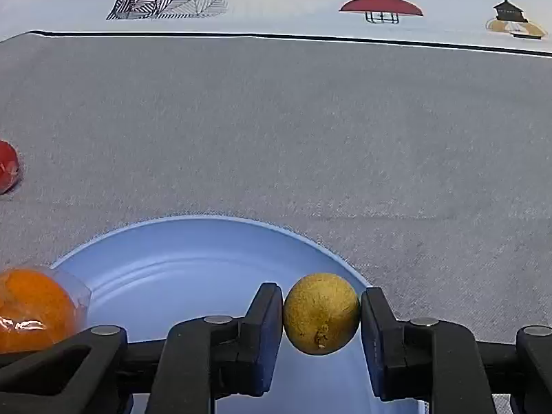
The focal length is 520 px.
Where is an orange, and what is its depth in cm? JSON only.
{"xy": [25, 311], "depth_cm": 13.4}
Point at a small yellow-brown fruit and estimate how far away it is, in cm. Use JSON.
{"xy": [321, 313], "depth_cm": 13.9}
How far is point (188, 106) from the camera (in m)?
0.369
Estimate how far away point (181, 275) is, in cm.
25.7
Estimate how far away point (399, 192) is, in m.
0.313
